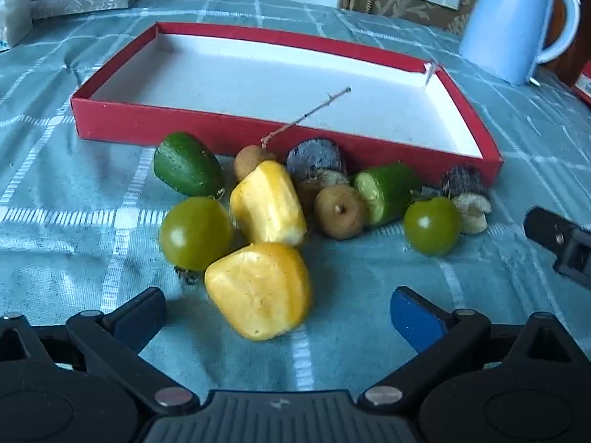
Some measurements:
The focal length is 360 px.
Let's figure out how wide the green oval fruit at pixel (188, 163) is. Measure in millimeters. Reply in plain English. The width across the green oval fruit at pixel (188, 163) works out to 31 mm.
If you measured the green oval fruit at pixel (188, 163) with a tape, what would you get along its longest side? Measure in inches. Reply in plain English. The estimate for the length of the green oval fruit at pixel (188, 163) is 1.9 in.
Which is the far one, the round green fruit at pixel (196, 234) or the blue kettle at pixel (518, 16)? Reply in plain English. Seen from the camera, of the round green fruit at pixel (196, 234) and the blue kettle at pixel (518, 16) the further one is the blue kettle.
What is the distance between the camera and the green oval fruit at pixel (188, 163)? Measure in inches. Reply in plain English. From the viewpoint of this photo, the green oval fruit at pixel (188, 163) is 7.6 in away.
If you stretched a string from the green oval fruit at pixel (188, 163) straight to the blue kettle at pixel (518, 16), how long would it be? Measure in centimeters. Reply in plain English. The green oval fruit at pixel (188, 163) and the blue kettle at pixel (518, 16) sit about 61.8 cm from each other.
